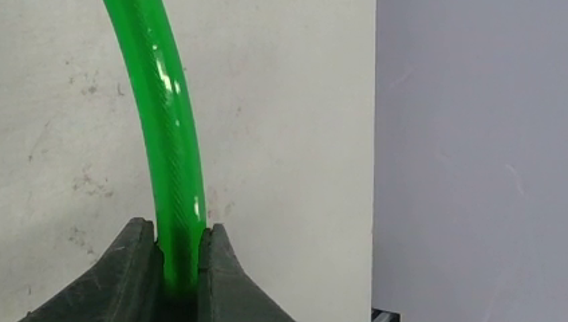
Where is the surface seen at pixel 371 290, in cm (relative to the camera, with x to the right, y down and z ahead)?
(10.0, 15.2, 70.1)

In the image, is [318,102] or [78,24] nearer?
[78,24]

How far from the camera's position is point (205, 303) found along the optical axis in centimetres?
9.1

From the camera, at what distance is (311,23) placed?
0.474 meters

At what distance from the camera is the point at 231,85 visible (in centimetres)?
39.7

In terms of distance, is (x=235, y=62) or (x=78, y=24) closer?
(x=78, y=24)

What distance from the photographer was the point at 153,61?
11.4cm

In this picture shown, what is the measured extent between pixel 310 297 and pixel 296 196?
0.106 m

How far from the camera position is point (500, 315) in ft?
2.086

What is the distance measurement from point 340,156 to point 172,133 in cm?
43.3

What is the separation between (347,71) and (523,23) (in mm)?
163

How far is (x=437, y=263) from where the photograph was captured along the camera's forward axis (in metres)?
0.658

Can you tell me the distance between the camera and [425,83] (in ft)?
2.011

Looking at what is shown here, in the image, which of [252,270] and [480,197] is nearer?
[252,270]

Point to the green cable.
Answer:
(152,67)

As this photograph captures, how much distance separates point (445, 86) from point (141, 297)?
55.1cm

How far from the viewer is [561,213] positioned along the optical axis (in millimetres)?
580

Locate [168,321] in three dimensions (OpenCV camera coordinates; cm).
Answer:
(-2.5, 3.4, 12.0)
